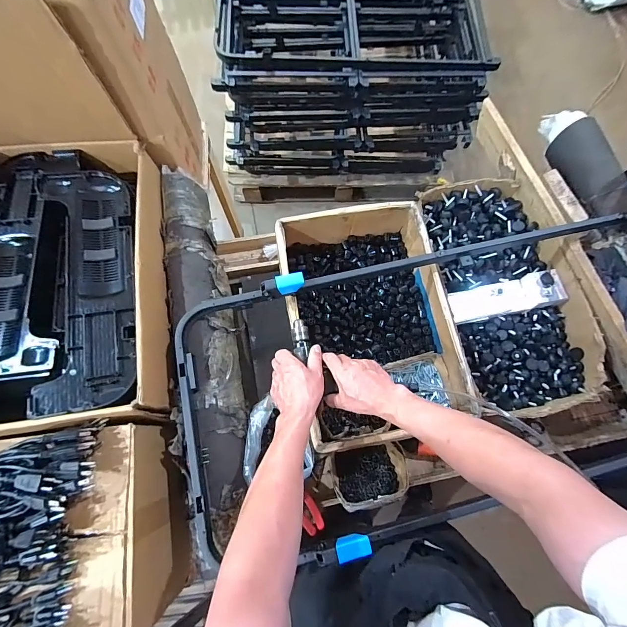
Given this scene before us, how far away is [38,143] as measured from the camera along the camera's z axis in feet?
2.502

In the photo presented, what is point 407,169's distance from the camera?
1689mm

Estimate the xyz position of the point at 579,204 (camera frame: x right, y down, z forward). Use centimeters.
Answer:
(69.9, -28.3, 85.6)

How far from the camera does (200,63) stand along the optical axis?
6.635ft

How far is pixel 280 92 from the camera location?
4.551 ft

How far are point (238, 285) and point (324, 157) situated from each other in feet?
3.426

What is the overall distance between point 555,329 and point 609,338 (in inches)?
4.20

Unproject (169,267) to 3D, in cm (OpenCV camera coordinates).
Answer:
(-31.1, -9.8, 75.5)

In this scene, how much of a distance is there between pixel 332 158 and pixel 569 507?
5.434 ft

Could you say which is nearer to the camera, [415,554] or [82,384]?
[415,554]

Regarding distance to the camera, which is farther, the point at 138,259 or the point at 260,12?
the point at 260,12

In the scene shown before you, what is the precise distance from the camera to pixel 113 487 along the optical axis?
0.563 m

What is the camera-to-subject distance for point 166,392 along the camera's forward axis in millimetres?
670

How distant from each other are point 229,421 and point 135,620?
12.60 inches

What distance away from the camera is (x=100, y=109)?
0.699 meters

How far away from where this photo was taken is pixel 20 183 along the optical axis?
0.740 metres

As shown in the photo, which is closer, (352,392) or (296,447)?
(296,447)

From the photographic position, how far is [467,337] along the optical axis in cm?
80.7

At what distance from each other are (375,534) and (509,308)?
64.8 centimetres

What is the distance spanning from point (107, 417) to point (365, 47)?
2103mm

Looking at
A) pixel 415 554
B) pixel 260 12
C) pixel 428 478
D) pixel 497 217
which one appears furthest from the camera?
pixel 260 12

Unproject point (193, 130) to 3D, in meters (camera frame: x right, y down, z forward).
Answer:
(-0.344, -0.528, 1.027)

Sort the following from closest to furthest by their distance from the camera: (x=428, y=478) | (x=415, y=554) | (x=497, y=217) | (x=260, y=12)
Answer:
(x=415, y=554)
(x=428, y=478)
(x=497, y=217)
(x=260, y=12)
